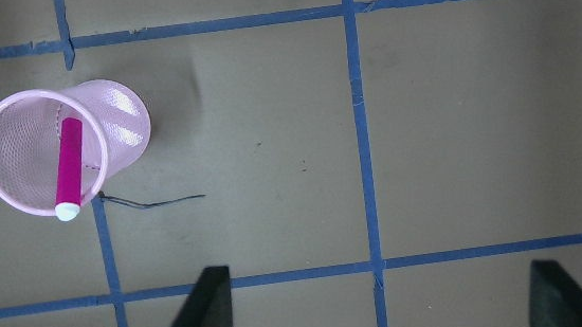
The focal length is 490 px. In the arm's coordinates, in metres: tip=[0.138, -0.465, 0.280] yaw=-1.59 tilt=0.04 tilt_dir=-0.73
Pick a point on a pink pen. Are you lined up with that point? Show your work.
Pink pen: pixel (69, 181)
Spot straight below the gripper: (346, 135)
Error right in the image ≈ -0.199 m
Error up in the image ≈ -0.011 m
Image right, in the arm's axes = (cos(yaw), sin(yaw)) = (cos(-1.59), sin(-1.59)) = (-0.019, -1.000)
Image up, in the arm's axes = (-sin(yaw), cos(yaw)) = (1.000, -0.019)
Move = error right · image right + error up · image up = -0.199 · (-0.019, -1.000) + (-0.011) · (1.000, -0.019) = (-0.007, 0.199) m
Target = tip + move = (0.138, -0.465) + (-0.007, 0.199) = (0.131, -0.266) m
Length of the move = √((-0.007)² + 0.199²) = 0.199 m
Lined up (within 0.02 m)? 0.199 ≥ 0.02, so no
